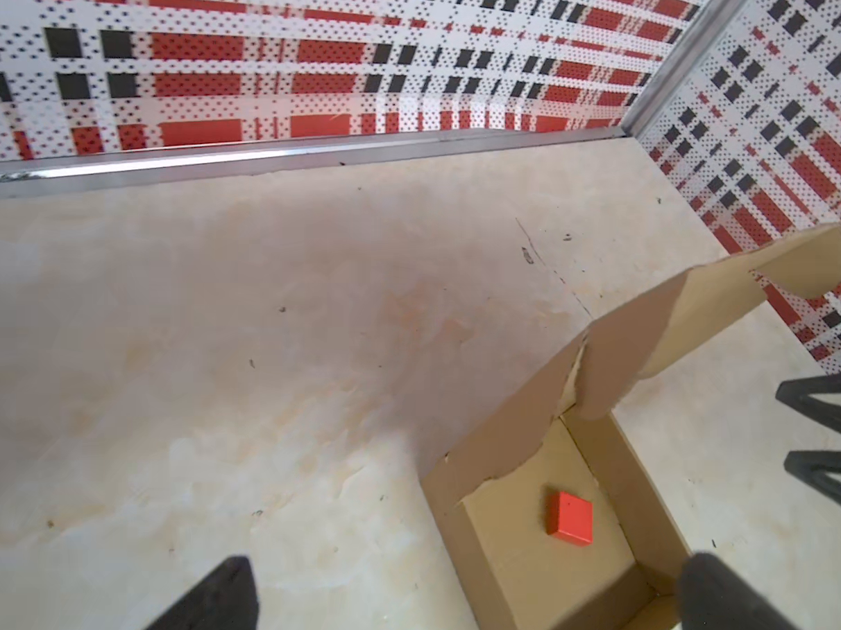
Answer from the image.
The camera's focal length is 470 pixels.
move needed by the fingertips to reach the box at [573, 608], gripper frame
I need it in cm. Digits only. Positive means right and down and forward. (7.7, 24.0, 15.1)
